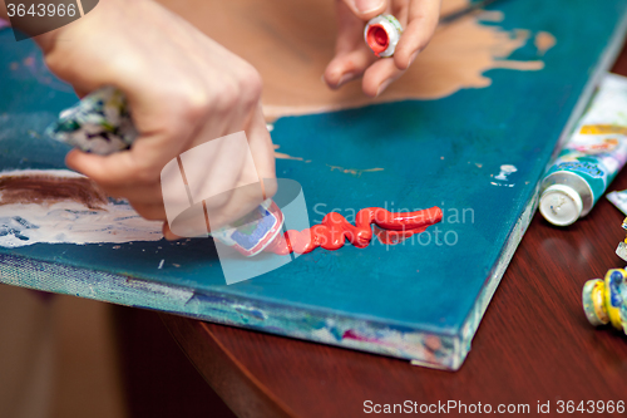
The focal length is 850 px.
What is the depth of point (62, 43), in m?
0.332
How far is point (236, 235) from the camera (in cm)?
41.7
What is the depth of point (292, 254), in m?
0.436
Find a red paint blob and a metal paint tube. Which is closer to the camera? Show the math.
Red paint blob: pixel (356, 232), depth ≈ 44.3 cm
Metal paint tube: pixel (119, 134), depth ≈ 34.5 cm
Comparison: 34.5 < 44.3
Answer: metal paint tube
